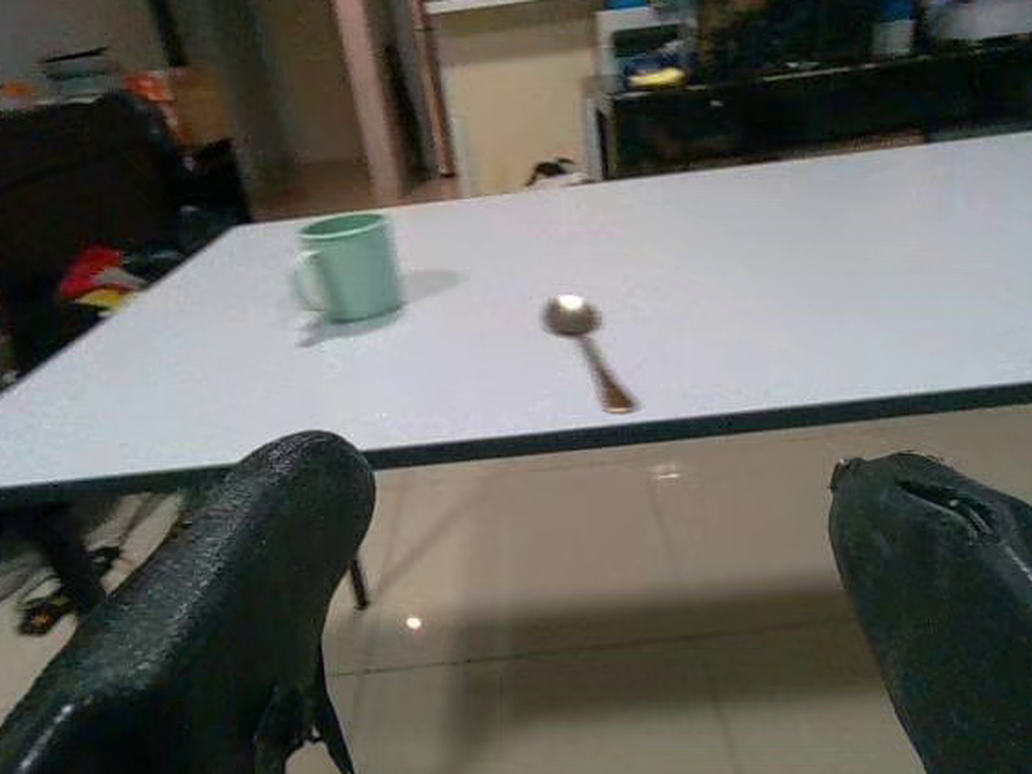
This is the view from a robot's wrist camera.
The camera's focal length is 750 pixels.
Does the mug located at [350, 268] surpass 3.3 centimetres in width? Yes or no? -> yes
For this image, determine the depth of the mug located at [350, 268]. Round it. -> about 58 centimetres
